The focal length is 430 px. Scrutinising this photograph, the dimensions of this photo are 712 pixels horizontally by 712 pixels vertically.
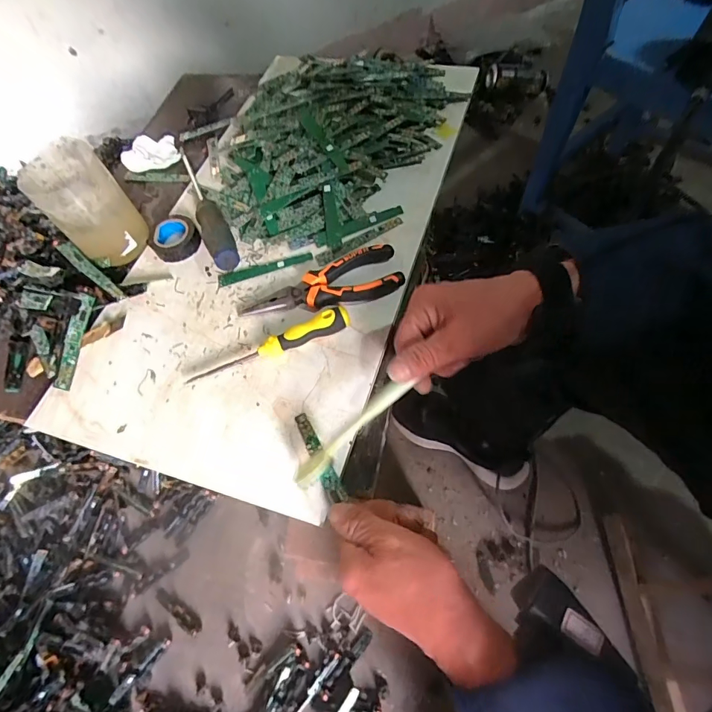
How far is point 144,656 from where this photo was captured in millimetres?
675

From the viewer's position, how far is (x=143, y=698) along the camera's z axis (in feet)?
2.12

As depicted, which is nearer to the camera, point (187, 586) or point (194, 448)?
point (194, 448)

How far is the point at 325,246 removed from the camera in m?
0.46

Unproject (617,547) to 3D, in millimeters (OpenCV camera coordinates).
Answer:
(392, 288, 632)

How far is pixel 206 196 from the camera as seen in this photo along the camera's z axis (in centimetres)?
50.7

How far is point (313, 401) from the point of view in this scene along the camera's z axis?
37.4 centimetres

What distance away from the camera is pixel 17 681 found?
617 millimetres

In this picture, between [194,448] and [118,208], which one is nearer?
[194,448]

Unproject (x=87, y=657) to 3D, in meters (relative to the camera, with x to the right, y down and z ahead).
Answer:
(-0.409, 0.460, 0.654)

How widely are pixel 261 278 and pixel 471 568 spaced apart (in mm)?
550

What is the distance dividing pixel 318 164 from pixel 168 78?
0.87 metres

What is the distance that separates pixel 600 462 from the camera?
2.321ft

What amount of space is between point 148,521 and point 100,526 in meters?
0.08

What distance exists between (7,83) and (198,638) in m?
1.23

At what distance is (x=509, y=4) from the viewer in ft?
3.21

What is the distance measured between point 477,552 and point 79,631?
2.061 feet

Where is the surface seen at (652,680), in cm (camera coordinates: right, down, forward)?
(40.5, 44.3, 56.9)

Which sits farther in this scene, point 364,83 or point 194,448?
point 364,83

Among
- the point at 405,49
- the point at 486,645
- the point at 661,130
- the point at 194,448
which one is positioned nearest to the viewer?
the point at 486,645

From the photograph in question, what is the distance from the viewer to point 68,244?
457mm

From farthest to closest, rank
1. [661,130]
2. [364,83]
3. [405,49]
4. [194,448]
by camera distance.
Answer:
[405,49] → [661,130] → [364,83] → [194,448]

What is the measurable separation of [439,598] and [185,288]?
0.37 m
